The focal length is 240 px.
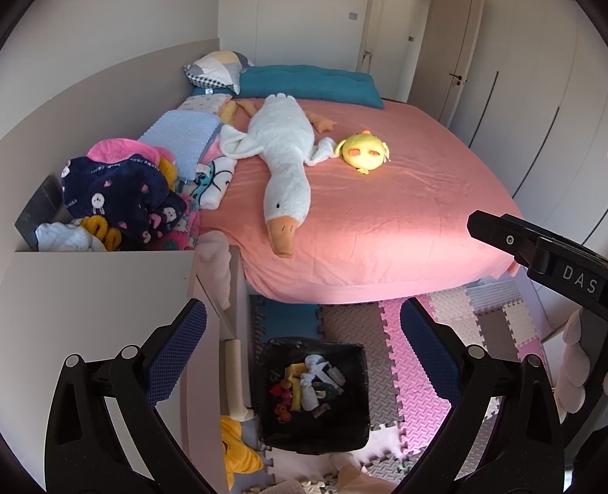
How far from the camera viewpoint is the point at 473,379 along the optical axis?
0.055 m

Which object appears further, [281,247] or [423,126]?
[423,126]

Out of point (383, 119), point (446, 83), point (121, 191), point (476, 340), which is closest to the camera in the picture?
point (121, 191)

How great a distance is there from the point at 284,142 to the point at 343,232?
1.237 feet

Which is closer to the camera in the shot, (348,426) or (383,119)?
(348,426)

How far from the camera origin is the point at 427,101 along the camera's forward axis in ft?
7.417

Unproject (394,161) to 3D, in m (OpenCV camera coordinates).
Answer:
(0.423, -0.400, 1.017)

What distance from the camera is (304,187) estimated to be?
0.674m

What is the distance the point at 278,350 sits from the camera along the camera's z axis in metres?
0.745

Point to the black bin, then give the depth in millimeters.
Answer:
(356, 431), 553 millimeters

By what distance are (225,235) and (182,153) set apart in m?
0.303

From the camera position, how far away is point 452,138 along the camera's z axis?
1.335 meters

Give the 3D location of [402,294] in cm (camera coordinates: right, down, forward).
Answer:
(45.7, 22.1, 102.7)

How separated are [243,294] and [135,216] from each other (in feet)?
1.409

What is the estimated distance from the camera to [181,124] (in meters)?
0.736

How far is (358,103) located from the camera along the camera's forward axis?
151.7 centimetres

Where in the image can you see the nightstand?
[83,310]

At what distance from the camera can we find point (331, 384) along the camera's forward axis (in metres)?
0.786

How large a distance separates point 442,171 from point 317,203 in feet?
2.469
